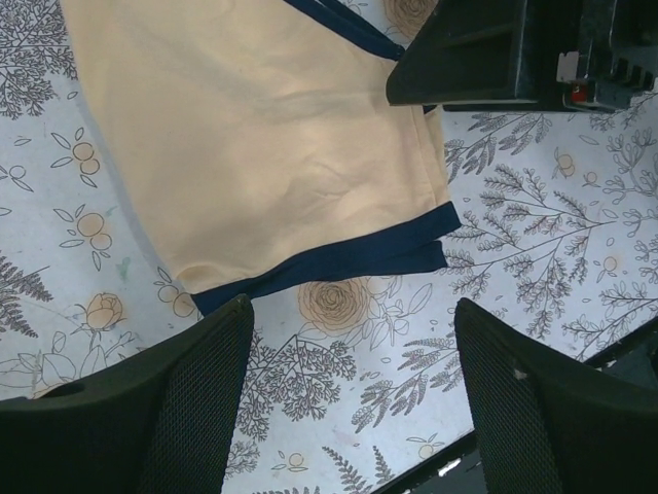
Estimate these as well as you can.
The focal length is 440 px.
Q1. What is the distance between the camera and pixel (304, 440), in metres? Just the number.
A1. 0.238

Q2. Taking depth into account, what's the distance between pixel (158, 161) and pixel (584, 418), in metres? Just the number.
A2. 0.221

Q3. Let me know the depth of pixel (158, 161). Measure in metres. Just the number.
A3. 0.232

